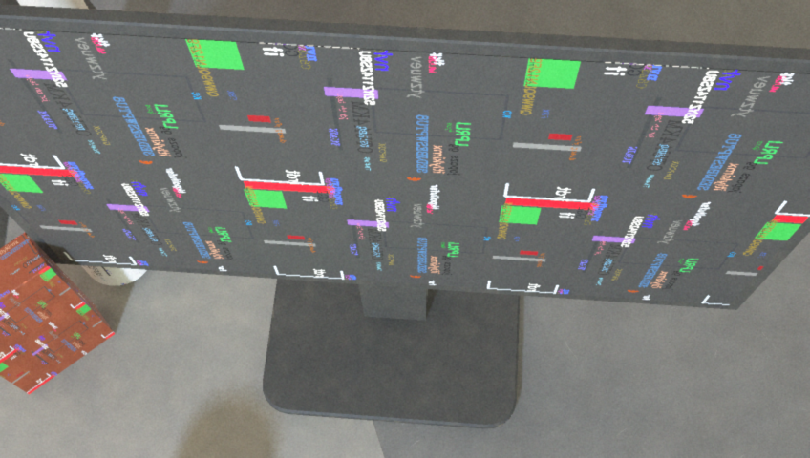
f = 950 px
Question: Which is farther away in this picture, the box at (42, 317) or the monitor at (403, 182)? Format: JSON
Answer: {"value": "box"}

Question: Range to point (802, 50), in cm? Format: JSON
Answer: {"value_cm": 42.9}

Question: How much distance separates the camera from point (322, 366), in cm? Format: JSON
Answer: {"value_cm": 82.2}

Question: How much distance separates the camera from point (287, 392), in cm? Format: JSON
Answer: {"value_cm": 81.3}

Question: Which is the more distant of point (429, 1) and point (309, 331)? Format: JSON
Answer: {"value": "point (429, 1)"}

